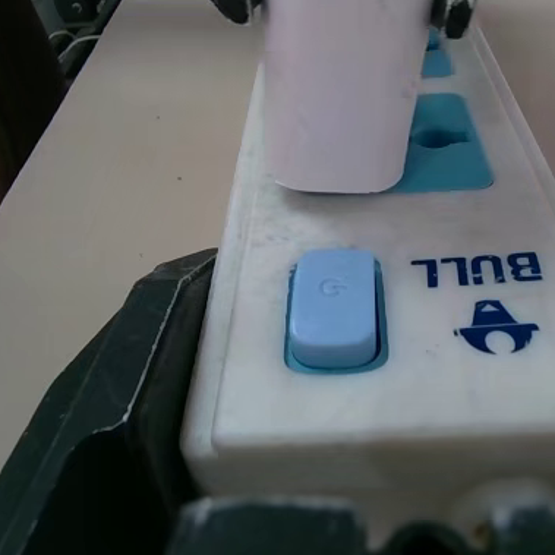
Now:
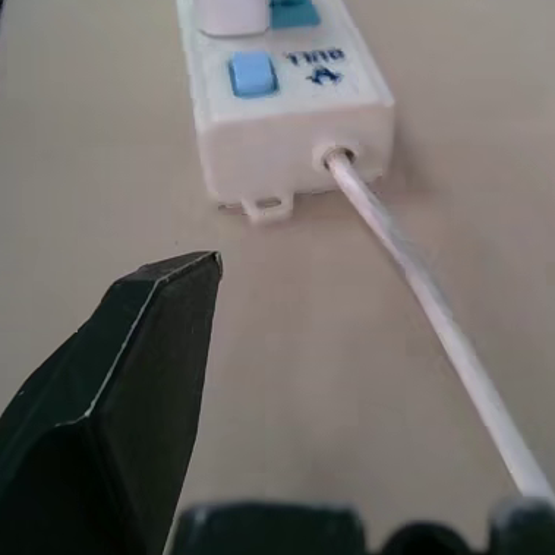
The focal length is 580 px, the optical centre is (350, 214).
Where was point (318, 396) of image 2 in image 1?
out of view
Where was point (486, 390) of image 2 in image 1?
out of view
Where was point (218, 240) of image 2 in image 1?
hidden
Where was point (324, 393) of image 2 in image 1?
out of view
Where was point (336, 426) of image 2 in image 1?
out of view
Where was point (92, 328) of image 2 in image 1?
on the gripper
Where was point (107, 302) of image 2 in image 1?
on the gripper
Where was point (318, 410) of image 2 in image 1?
out of view
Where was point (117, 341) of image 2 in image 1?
on the gripper
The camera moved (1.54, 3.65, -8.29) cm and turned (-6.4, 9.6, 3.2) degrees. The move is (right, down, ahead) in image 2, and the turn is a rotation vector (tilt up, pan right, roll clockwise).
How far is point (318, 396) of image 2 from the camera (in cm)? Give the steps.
Match in image 1: out of view, so can't triangulate
Depth by eye ≈ 14.1 cm
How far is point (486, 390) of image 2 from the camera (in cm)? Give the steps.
Match in image 1: out of view, so can't triangulate
Depth by eye ≈ 11.7 cm
